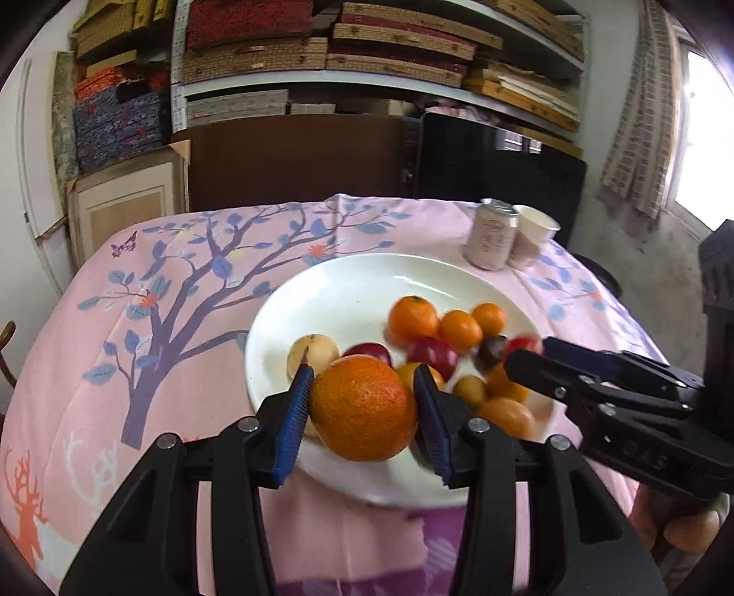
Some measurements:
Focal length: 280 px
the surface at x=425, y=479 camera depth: 15.2 cm
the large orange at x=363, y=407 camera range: 9.8 cm
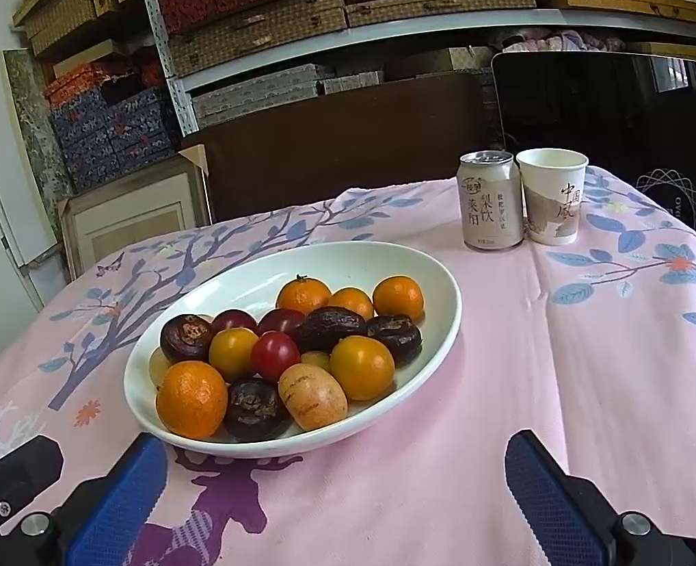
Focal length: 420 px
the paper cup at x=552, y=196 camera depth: 36.0 cm
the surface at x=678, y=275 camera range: 27.1 cm
